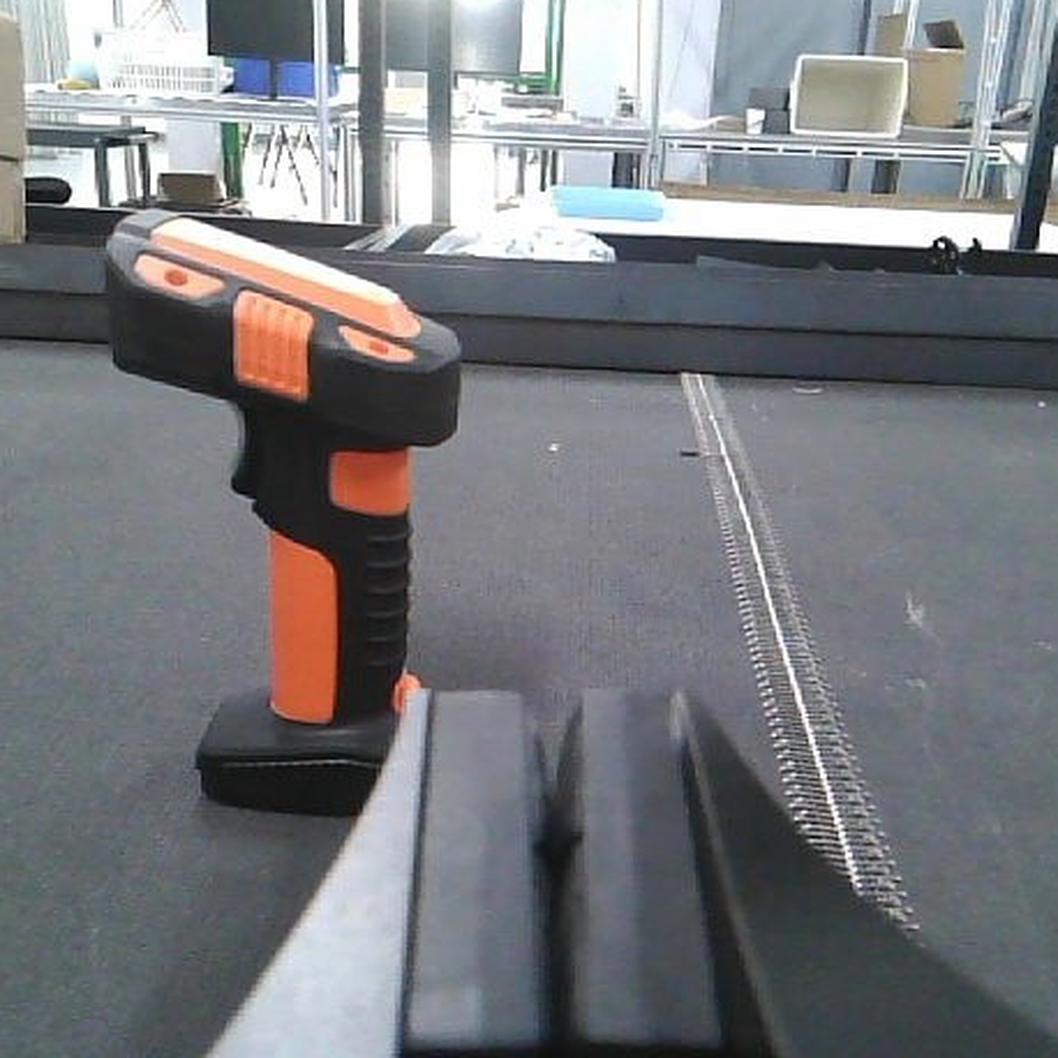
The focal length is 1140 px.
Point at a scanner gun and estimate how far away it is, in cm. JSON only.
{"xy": [336, 525], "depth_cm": 34.7}
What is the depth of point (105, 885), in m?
0.339
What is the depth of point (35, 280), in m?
0.933
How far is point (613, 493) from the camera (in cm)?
66.5
